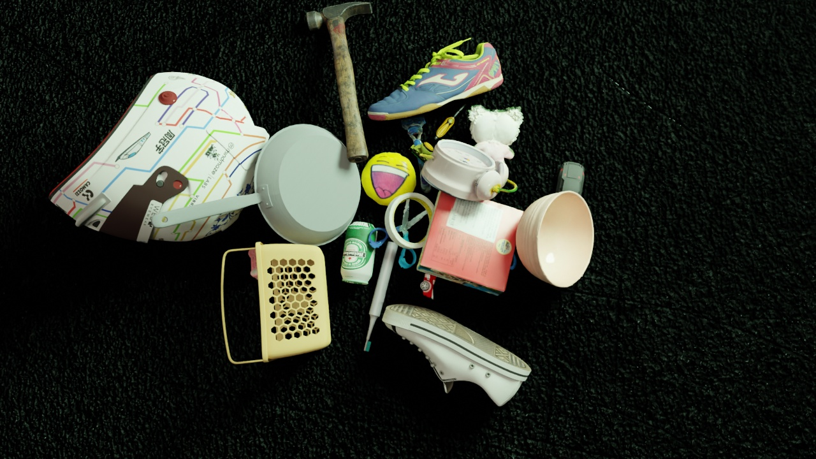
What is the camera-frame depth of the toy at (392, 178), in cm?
100.9
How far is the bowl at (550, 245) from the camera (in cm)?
93.3
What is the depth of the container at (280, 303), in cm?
94.5
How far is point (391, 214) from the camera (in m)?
0.971
